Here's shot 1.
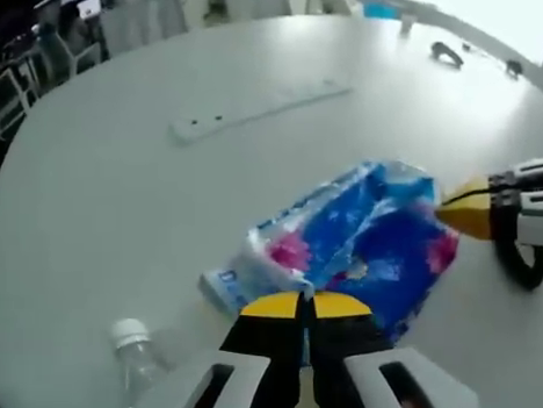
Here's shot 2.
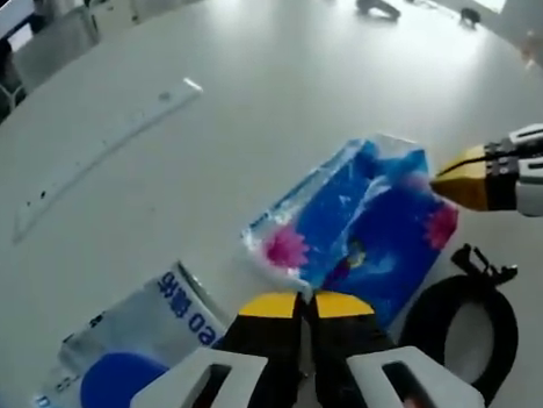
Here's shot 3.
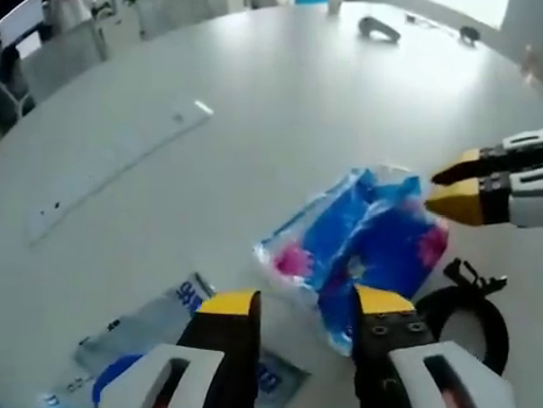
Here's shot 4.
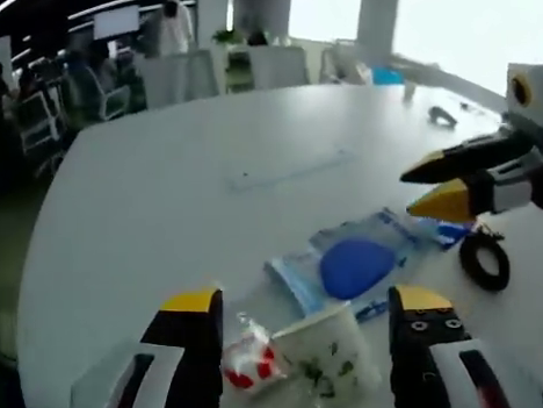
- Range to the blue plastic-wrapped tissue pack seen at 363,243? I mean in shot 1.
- 142 millimetres
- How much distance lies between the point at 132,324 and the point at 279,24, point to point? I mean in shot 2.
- 511 millimetres
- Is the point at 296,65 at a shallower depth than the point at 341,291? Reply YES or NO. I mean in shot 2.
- NO
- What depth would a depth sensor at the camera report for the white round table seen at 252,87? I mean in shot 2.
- 264 millimetres
